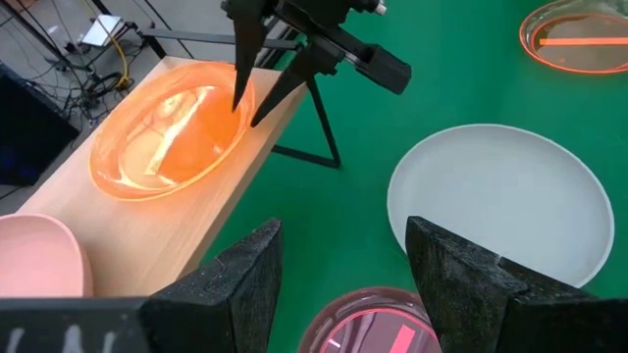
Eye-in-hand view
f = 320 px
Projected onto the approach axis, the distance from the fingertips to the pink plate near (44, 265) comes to 11.0 cm.
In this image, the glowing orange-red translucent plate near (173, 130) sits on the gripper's left.
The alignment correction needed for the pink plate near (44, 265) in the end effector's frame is 22.2 cm left and 9.1 cm down.
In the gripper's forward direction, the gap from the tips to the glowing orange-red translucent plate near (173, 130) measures 20.4 cm.
